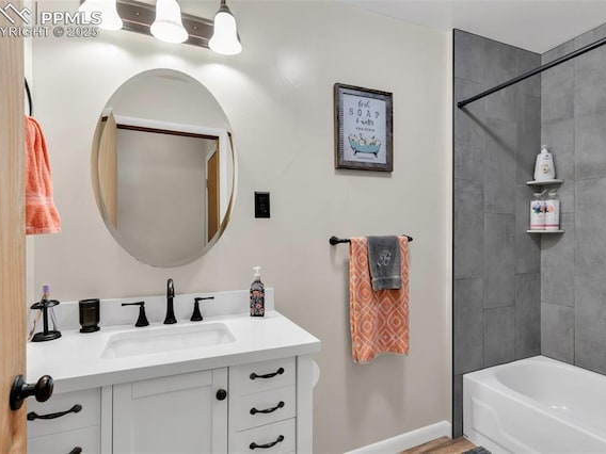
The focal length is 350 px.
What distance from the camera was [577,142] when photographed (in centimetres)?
235

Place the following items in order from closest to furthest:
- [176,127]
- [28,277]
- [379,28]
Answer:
[28,277] < [176,127] < [379,28]

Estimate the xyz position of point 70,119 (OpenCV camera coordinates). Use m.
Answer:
(-0.95, -0.44, 1.47)

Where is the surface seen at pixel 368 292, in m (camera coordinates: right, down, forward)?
(0.36, 0.36, 1.92)

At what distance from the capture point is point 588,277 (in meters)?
2.29

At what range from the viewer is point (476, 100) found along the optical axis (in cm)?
226

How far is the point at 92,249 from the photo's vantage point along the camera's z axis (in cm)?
150

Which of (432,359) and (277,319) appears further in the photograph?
(432,359)

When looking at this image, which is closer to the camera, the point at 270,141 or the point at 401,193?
the point at 270,141

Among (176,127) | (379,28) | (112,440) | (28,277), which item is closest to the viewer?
(112,440)

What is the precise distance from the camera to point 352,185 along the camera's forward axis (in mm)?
2003

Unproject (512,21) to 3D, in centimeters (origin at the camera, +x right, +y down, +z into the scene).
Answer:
(130, -127, 217)

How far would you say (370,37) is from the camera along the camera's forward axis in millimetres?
2048

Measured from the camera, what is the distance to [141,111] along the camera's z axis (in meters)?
1.58

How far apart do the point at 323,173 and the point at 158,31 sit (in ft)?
3.26

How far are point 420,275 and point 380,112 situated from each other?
3.35 feet

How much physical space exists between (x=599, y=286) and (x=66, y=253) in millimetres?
2960

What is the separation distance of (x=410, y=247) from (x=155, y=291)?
145cm

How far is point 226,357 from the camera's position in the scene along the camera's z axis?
1.15 metres

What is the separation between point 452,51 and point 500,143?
2.27 feet

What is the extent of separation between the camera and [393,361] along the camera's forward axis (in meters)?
2.10

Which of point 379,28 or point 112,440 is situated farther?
point 379,28

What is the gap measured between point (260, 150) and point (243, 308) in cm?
79
